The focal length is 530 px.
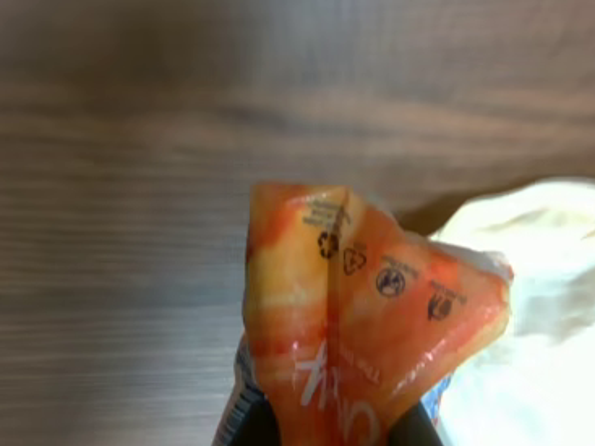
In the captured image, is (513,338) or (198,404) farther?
(198,404)

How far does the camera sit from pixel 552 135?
19.4 centimetres

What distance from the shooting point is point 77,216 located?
0.184 meters

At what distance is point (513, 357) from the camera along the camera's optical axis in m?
0.201

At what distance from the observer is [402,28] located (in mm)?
174

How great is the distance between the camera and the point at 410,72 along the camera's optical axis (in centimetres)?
18.0

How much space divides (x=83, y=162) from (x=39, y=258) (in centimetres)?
4.0

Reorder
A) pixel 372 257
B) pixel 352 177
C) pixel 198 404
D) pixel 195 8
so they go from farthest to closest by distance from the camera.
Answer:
pixel 198 404 > pixel 352 177 > pixel 195 8 > pixel 372 257

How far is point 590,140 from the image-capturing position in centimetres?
19.7

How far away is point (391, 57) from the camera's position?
6.97 inches

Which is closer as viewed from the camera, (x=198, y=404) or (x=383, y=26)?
(x=383, y=26)

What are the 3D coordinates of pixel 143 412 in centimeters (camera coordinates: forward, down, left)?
(22.0, 8.0, 6.5)

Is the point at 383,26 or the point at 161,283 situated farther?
the point at 161,283

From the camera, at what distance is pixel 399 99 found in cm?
18.3

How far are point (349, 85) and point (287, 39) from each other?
0.083 ft

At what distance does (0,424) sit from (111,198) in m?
0.112

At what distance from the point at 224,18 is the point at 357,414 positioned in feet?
0.440

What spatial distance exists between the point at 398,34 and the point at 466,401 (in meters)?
0.148

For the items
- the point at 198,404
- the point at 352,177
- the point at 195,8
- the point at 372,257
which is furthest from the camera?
the point at 198,404

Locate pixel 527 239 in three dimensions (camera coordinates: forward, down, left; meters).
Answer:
(0.196, 0.006, -0.086)

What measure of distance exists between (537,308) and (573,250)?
2.6 cm

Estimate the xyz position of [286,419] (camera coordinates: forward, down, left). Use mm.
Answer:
(72, 27, 2)

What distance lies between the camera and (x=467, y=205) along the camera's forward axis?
19.4 cm
